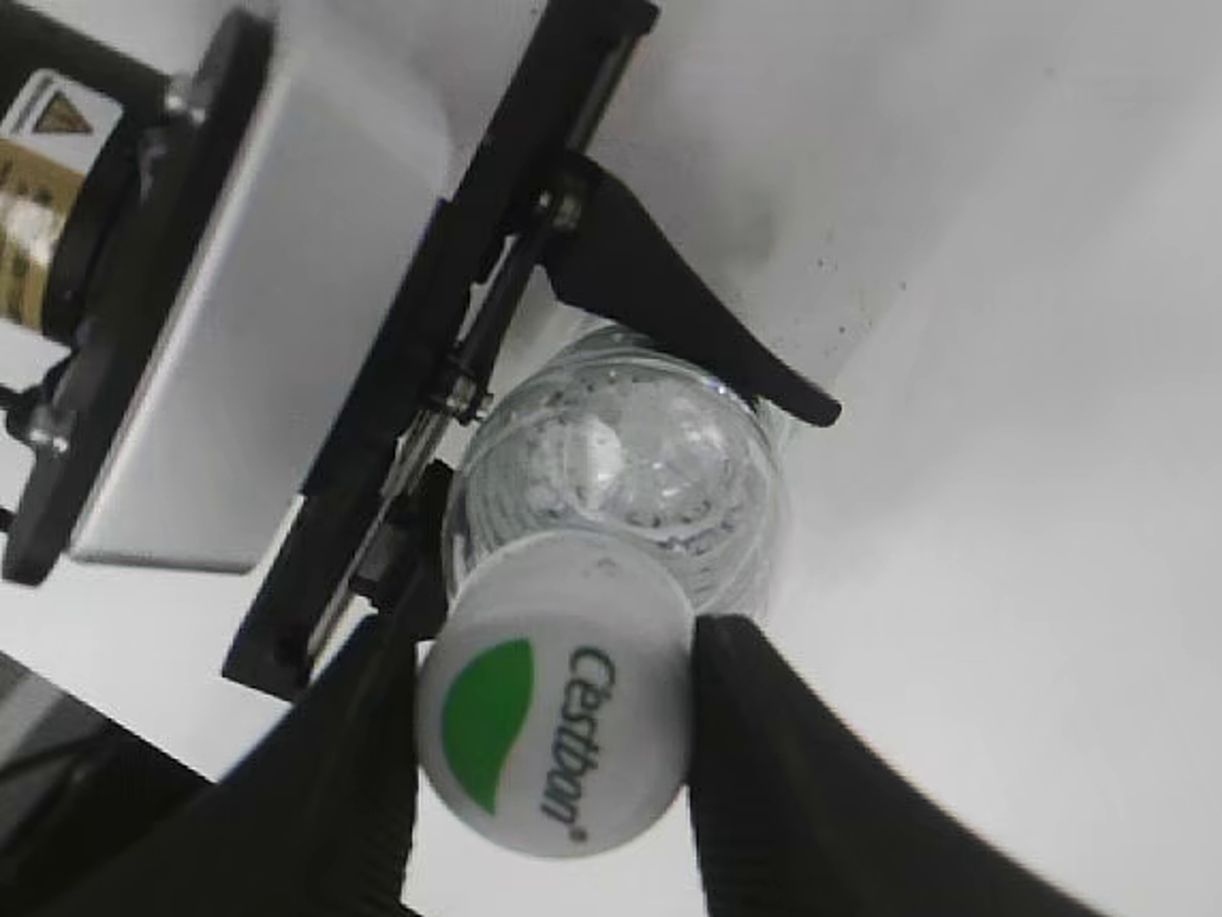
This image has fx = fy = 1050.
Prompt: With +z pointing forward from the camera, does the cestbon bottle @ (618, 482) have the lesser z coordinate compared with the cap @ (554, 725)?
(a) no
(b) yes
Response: a

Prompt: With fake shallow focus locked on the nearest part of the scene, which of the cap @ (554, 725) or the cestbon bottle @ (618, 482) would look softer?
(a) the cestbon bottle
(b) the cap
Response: a

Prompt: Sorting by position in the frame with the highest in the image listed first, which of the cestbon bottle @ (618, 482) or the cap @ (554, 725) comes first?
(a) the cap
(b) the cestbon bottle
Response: b

